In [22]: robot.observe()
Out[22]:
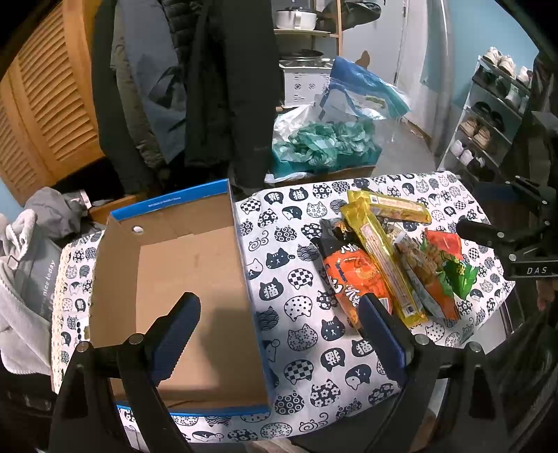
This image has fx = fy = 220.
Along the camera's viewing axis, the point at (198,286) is 335 millimeters out.
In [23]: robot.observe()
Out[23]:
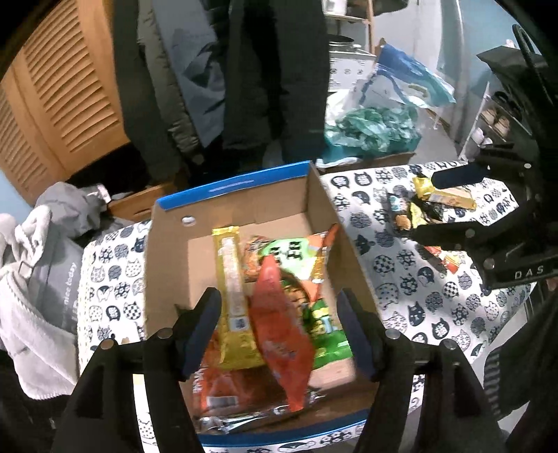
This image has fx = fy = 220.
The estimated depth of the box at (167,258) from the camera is 267 millimeters.
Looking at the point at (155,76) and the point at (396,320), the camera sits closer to the point at (396,320).
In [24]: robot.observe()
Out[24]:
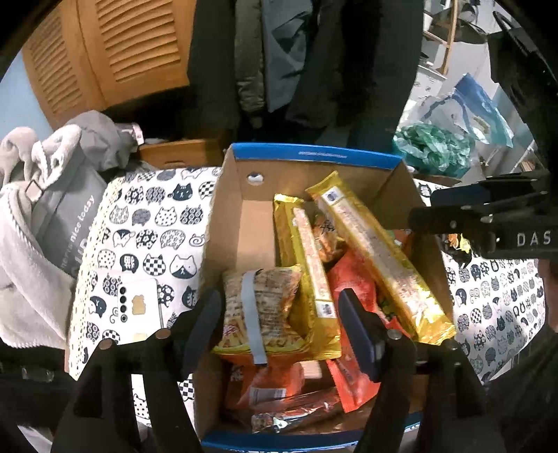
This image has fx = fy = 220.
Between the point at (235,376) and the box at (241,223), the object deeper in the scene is the box at (241,223).
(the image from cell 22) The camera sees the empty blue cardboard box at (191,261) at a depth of 362 millimeters.
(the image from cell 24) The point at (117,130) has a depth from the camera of 444 millimeters.
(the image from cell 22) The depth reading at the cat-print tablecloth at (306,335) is 274 millimeters.
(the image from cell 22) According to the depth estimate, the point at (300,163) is 519 millimeters from the camera.
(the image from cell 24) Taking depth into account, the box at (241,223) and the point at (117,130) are 532 millimeters apart.
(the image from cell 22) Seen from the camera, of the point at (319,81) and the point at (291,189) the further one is the point at (319,81).
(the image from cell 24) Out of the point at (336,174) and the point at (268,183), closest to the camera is the point at (336,174).
